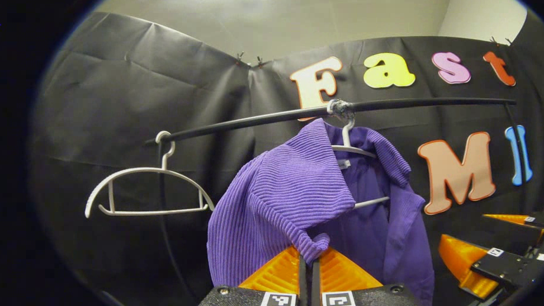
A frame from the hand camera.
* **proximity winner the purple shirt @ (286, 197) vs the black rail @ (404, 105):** The purple shirt
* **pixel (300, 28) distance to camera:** 148.0 cm
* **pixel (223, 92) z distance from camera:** 80.9 cm
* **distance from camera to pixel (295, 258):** 11.1 cm
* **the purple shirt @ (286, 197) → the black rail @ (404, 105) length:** 26.7 cm
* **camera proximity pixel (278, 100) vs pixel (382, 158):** Pixel (382, 158)
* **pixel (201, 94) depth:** 70.9 cm
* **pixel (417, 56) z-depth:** 56.5 cm
